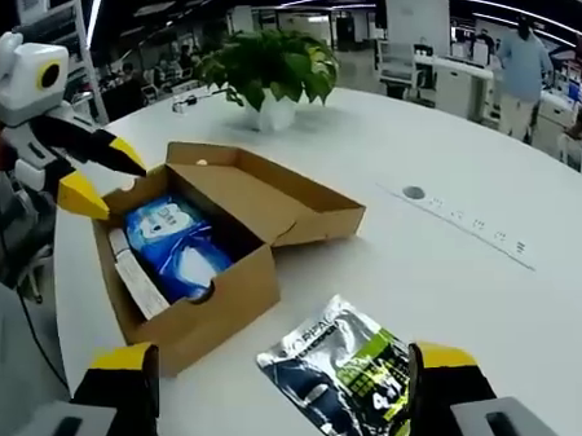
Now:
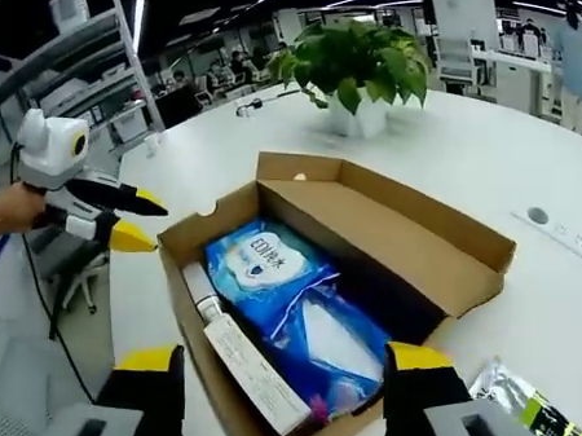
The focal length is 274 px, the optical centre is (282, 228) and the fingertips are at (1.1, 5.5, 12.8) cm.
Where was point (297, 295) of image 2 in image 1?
[179, 240]
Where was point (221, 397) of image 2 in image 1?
[119, 305]
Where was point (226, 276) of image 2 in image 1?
[138, 234]
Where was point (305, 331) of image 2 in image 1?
[179, 263]
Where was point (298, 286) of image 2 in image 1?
[181, 235]
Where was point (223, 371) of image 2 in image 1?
[123, 289]
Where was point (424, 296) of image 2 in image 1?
[254, 234]
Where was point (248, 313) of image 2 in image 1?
[147, 255]
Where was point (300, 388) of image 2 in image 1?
[168, 296]
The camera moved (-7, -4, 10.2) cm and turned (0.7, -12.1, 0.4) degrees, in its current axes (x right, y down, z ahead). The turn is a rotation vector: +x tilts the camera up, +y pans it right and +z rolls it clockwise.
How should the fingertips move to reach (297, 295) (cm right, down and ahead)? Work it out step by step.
In image 1: (179, 240)
Lens distortion: too large to triangulate
Depth ≈ 24.2 cm
Right of the camera = (x - centre x) * depth / focal length = (297 - 282) * 24.2 / 274 = 1.3 cm
Down from the camera = (y - centre y) * depth / focal length = (295 - 228) * 24.2 / 274 = 5.9 cm
Offset = (right, down, depth) - fingertips = (1.3, 5.9, 24.2) - (1.1, 5.5, 12.8) = (0.2, 0.4, 11.4) cm
Between the fingers? no
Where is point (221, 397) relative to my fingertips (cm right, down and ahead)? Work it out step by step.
In image 1: (119, 305)
Lens distortion: too large to triangulate
Depth ≈ 15.5 cm
Right of the camera ≈ -4.0 cm
Down from the camera ≈ 11.4 cm
Offset = (right, down, depth) - fingertips = (-4.0, 11.4, 15.5) - (1.1, 5.5, 12.8) = (-5.1, 5.9, 2.7) cm
Between the fingers? no
